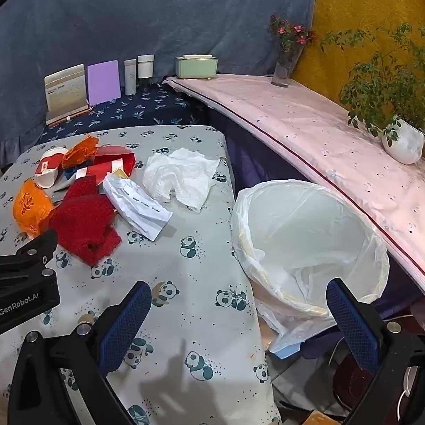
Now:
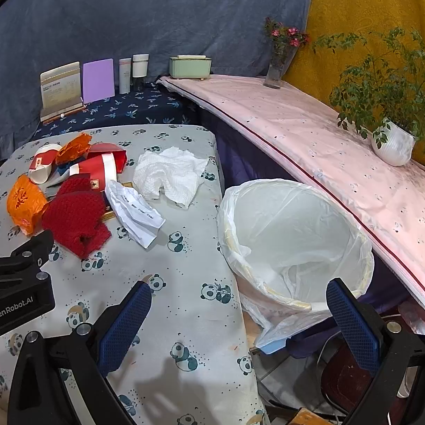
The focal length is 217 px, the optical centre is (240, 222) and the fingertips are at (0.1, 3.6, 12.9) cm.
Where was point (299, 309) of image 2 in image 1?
[315, 314]
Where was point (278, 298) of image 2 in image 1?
[295, 304]
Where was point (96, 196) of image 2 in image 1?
[104, 200]
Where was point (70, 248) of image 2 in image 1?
[78, 255]
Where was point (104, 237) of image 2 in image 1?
[113, 243]
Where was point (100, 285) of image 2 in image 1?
[110, 292]
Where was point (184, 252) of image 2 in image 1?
[198, 257]
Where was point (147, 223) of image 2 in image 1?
[153, 216]
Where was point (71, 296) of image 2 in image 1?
[80, 304]
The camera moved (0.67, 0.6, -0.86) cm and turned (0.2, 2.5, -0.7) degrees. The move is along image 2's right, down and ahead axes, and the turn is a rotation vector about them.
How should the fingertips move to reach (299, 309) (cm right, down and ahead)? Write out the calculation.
Same point in image 1: (315, 314)
Lens distortion: too large to triangulate
Estimated depth ≈ 22.9 cm
Right of the camera ≈ 6.8 cm
Down from the camera ≈ 9.9 cm
From the fingertips = (right, down, depth) - fingertips = (6.8, 9.9, 22.9) - (0.1, 3.6, 12.9) = (6.7, 6.3, 10.0) cm
Between the fingers? no
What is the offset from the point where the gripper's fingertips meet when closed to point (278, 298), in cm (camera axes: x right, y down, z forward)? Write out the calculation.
Same point in image 1: (295, 304)
Lens distortion: small
Corrected for the turn = (295, 304) rotated by (-0.2, -2.5, 0.7) degrees = (284, 305)
Parallax in y = 305 - 298 = 7 px, too small to triangulate
Estimated depth ≈ 22.9 cm
Right of the camera ≈ 4.2 cm
Down from the camera ≈ 8.4 cm
From the fingertips = (right, down, depth) - fingertips = (4.2, 8.4, 22.9) - (0.1, 3.6, 12.9) = (4.1, 4.8, 10.0) cm
Between the fingers? no
